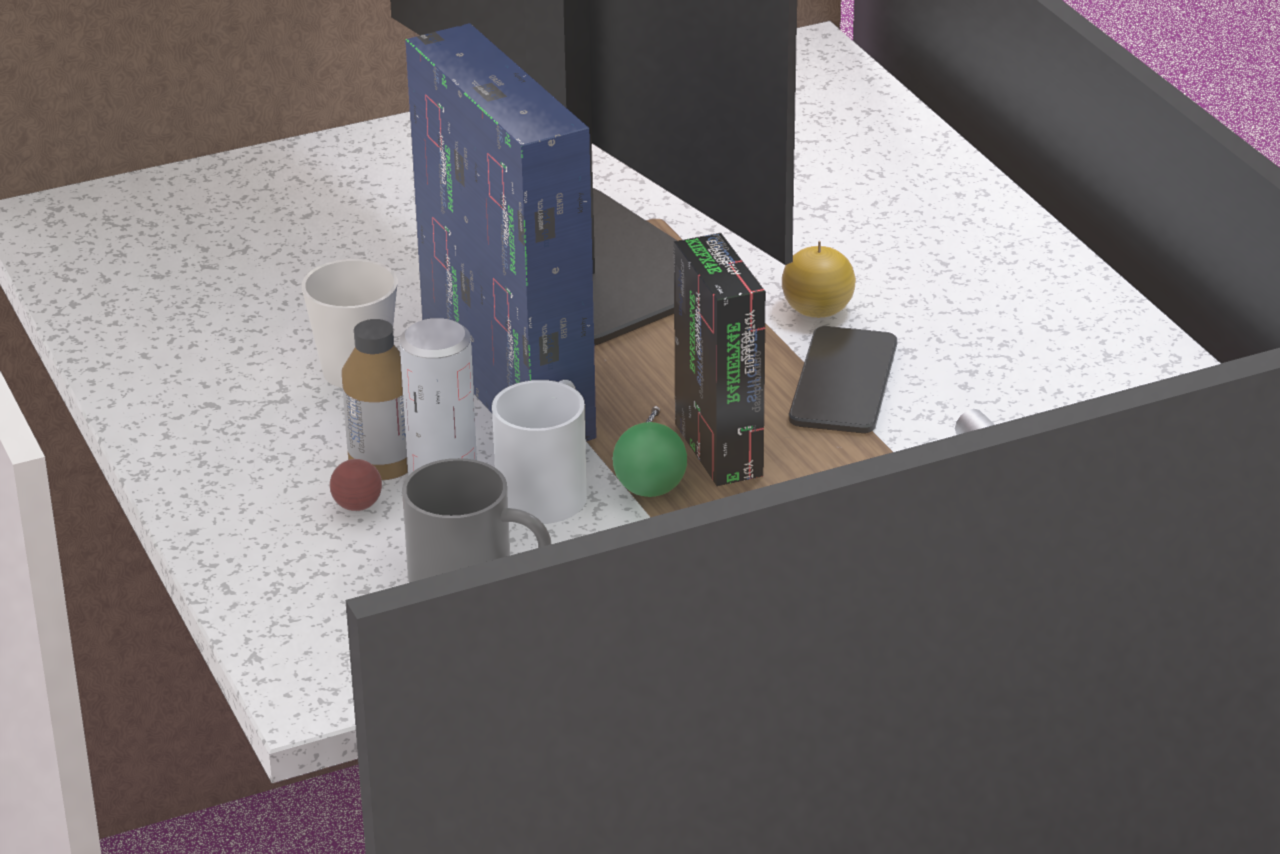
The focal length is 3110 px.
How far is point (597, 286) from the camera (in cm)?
261.4
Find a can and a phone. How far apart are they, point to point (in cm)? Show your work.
Can: at (437, 392), depth ≈ 231.7 cm
Phone: at (843, 379), depth ≈ 249.2 cm
Gap in the image plane ≈ 31.4 cm
Depth gap = 249.2 − 231.7 = 17.5 cm
Straight-line distance = √(gap in the image plane² + depth gap²) = √(31.4² + 17.5²) = 35.9 cm
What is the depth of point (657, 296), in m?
2.599
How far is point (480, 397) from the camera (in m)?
2.483
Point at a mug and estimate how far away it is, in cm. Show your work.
Pixel: (541, 448)
Opposite edges: (537, 380), (541, 521)
Apparent size = √((541 − 537)² + (521 − 380)²) = 141 px
Physical size ≈ 10.8 cm
Distance = focal length × physical size ÷ apparent size = 3110 × 10.8 ÷ 141 = 238.2 cm
